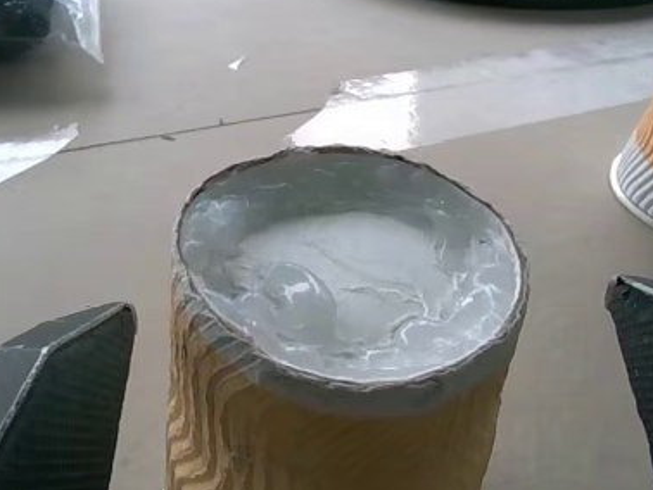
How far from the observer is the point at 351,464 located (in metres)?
0.093

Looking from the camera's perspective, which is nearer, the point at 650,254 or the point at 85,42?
the point at 650,254

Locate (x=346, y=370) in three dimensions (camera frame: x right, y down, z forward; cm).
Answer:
(0.3, 1.6, 8.7)

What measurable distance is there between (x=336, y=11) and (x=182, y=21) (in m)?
0.081

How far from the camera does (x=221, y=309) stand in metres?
0.094

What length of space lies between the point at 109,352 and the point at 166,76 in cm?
23.5

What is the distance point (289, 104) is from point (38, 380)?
0.235 m

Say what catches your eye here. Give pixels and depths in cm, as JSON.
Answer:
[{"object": "cup", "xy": [342, 409], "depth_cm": 8.7}]

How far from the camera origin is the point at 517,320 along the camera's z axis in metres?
0.094

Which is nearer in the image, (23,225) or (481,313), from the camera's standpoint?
(481,313)

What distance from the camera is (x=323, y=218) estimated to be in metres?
0.112

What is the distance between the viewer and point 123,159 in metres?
0.254

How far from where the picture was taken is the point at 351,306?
97 mm

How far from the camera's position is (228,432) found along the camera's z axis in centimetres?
9.8

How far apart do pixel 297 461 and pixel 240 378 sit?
0.048 ft

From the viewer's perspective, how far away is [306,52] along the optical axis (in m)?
0.331

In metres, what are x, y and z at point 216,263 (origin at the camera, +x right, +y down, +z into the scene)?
(-0.016, 0.003, 0.101)

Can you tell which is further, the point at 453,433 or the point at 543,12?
the point at 543,12
